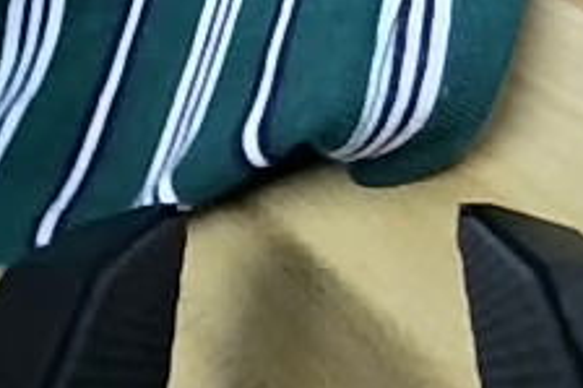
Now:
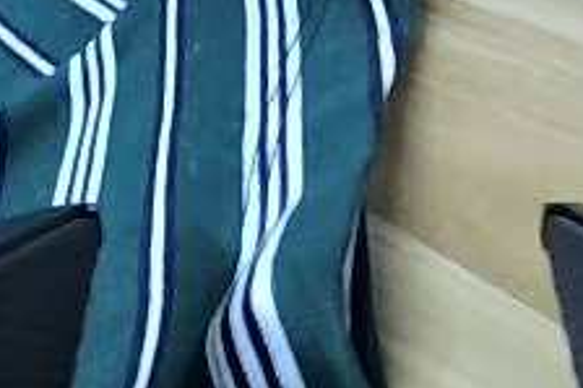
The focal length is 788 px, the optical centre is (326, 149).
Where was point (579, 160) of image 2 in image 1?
out of view
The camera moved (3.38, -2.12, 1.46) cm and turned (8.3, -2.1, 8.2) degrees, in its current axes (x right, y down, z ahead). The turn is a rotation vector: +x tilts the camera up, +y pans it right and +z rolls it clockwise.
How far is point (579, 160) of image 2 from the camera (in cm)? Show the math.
Same point in image 1: out of view, so can't triangulate
Depth by eye ~ 11.0 cm
